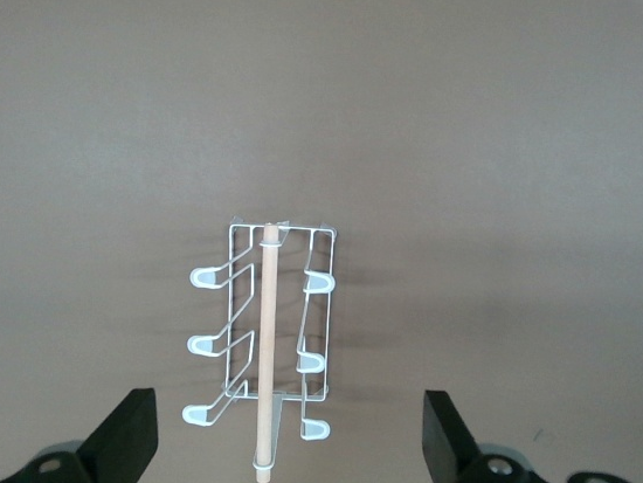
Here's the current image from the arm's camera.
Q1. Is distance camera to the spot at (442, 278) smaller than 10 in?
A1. No

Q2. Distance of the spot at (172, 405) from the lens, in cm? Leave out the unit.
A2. 60.5

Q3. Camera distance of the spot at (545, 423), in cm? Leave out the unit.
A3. 61.3

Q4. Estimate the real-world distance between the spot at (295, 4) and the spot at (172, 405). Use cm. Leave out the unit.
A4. 54.1

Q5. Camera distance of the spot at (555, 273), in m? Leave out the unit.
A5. 0.592

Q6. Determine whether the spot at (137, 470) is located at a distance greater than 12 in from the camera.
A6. No

